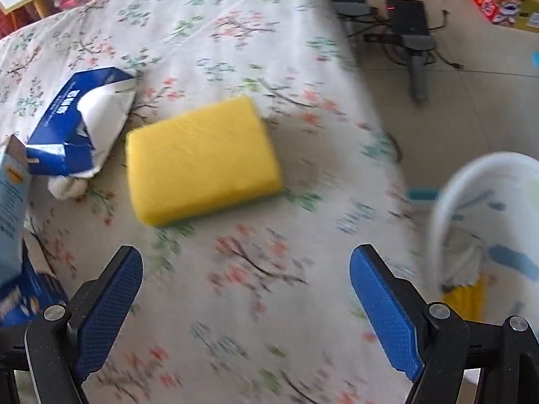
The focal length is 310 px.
Prompt: Looking at this photo, what's the depth of the yellow sponge at column 207, row 160? Use a full sentence.
Response: The yellow sponge at column 207, row 160 lies at roughly 17.2 centimetres from the camera.

Prompt: To grasp the yellow sponge at column 207, row 160, what opening width is needed? Use a full sentence.
Response: The real-world width of the yellow sponge at column 207, row 160 is close to 8.5 centimetres.

